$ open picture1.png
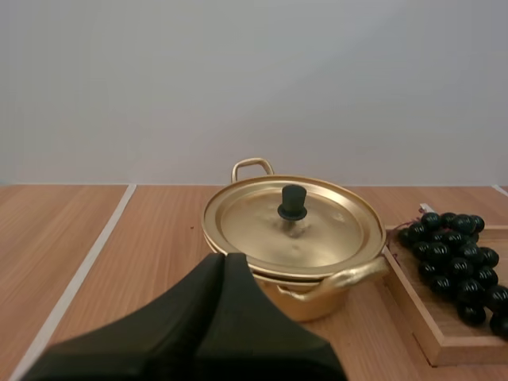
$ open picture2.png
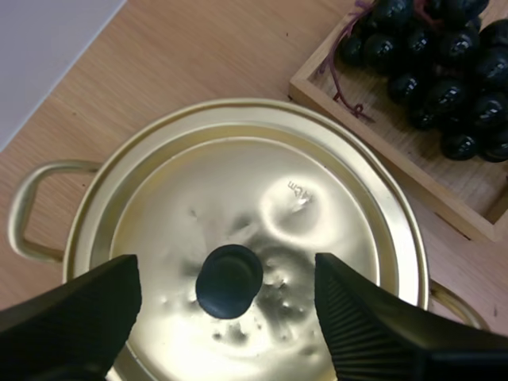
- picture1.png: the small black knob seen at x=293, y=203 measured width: 2.1 centimeters.
